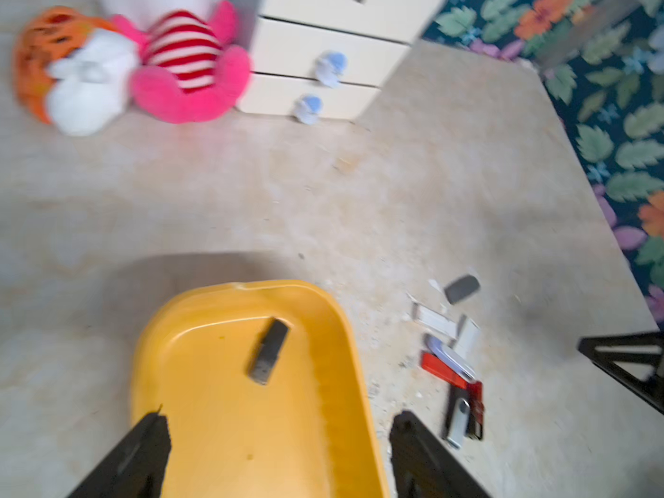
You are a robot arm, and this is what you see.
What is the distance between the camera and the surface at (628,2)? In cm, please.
Close to 64.9 centimeters.
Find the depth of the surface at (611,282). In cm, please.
Depth: 60.2 centimeters.
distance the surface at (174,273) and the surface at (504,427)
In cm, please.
They're about 39.1 centimeters apart.
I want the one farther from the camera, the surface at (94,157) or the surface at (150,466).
The surface at (94,157) is more distant.
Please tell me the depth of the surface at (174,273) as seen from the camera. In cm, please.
26.9 centimeters.
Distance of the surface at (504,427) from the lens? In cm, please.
Close to 39.0 centimeters.
